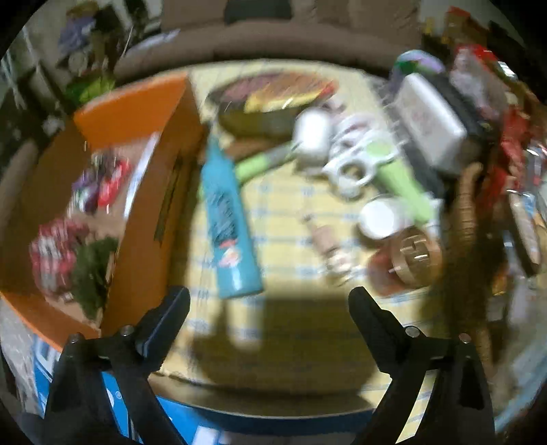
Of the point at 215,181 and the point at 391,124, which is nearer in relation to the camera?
the point at 215,181

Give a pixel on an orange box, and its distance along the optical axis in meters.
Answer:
(144, 192), 0.132 meters

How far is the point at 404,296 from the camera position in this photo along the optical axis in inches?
6.82

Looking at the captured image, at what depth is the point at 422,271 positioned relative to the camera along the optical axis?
0.131 metres

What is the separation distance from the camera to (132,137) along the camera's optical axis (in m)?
0.269

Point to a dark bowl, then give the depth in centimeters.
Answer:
[260,120], 20.5 centimeters

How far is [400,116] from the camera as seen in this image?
0.974 feet

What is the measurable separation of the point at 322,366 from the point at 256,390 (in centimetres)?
6.2

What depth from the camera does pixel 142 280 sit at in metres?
0.133

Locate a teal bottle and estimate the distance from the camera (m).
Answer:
(227, 223), 0.182 m

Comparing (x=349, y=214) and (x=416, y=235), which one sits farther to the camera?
(x=349, y=214)

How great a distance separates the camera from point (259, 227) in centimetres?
21.1

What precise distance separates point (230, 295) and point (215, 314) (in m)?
0.031

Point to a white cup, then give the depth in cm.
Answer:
(379,219), 16.7 cm

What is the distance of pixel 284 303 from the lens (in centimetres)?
18.0

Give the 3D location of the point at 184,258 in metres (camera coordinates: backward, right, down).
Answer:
(-0.197, -0.084, 0.031)

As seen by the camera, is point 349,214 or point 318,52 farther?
point 318,52

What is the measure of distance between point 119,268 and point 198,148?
18.1cm

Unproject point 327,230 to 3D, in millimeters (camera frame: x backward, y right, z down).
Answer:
(-203, 58, 3)

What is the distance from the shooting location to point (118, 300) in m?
0.101

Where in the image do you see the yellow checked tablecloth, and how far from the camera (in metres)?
[291,335], 0.166 metres

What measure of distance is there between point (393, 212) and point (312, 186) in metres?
0.097
